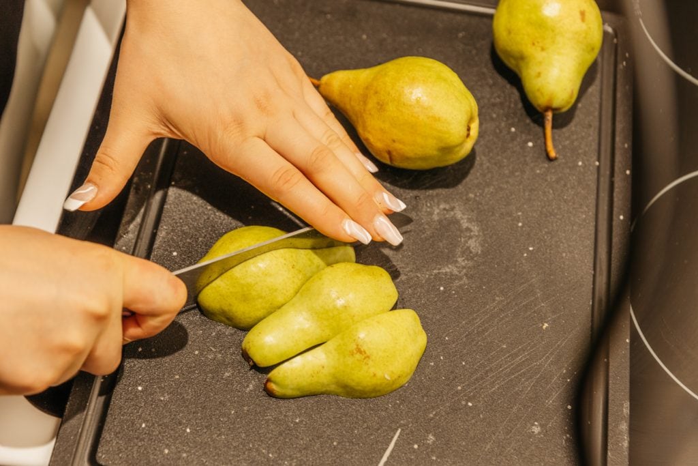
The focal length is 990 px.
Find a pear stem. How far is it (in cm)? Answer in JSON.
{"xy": [549, 134], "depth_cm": 56.9}
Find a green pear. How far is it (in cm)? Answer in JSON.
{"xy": [406, 111], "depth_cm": 52.8}
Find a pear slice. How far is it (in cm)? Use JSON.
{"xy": [355, 360], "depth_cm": 49.6}
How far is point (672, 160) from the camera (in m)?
0.59
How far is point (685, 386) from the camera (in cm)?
54.4
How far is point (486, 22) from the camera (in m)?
0.61
